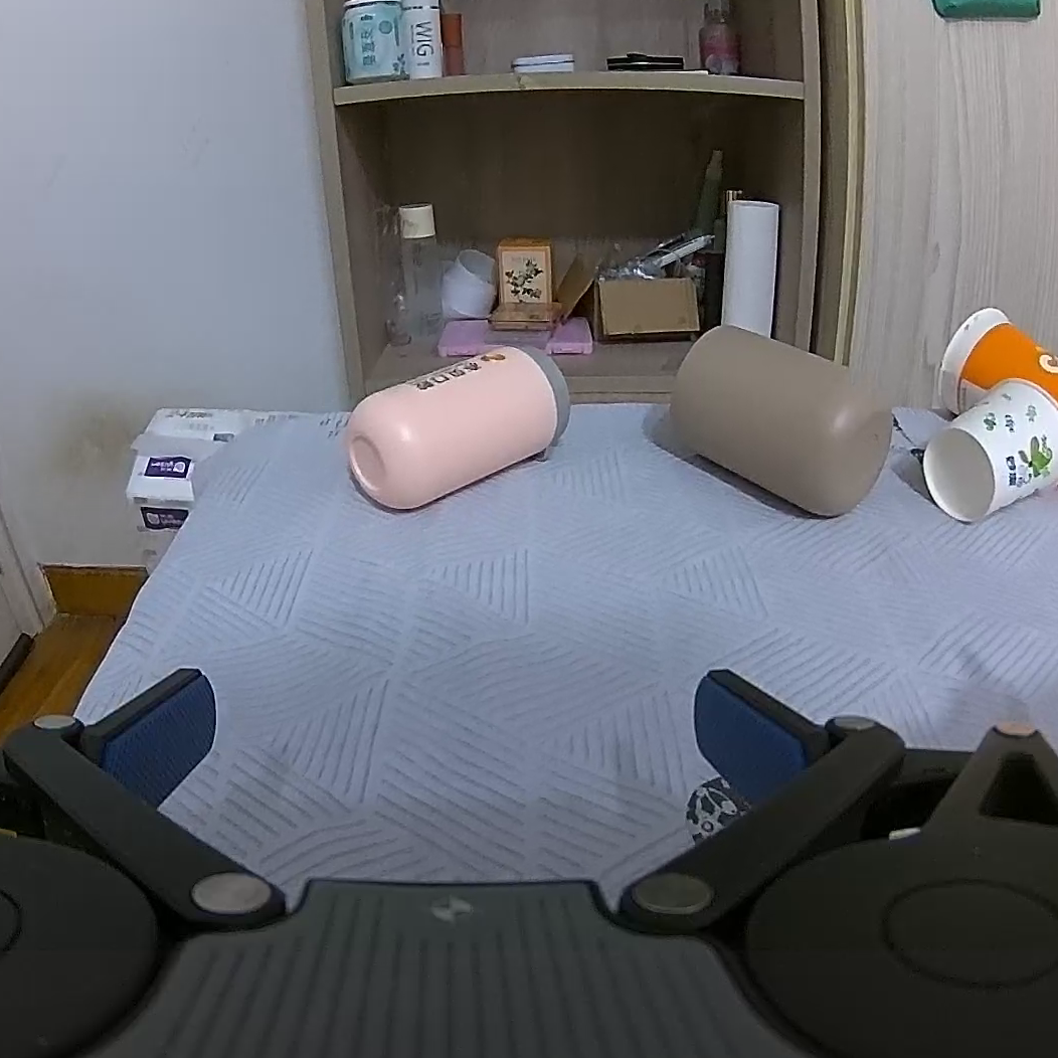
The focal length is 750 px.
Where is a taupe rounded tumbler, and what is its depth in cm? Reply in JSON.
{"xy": [775, 413], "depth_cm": 33.3}
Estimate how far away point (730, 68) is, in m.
0.76
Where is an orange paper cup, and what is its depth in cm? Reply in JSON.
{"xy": [988, 350], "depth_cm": 38.9}
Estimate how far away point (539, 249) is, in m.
0.86
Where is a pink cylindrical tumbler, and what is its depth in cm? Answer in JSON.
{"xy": [428, 435], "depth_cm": 35.0}
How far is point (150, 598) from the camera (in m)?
0.32
